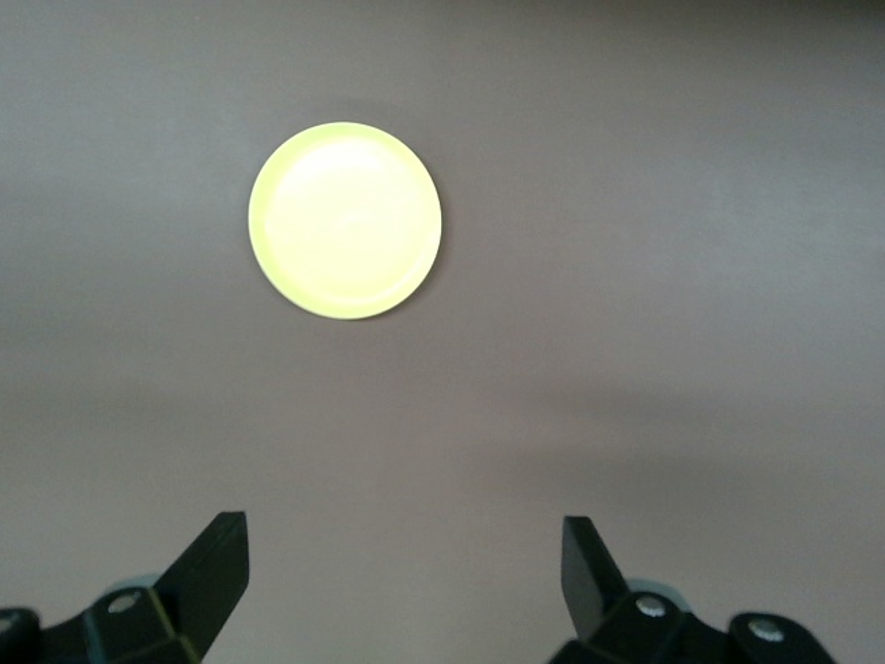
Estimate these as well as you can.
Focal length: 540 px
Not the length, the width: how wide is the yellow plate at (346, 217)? 7.3 inches.
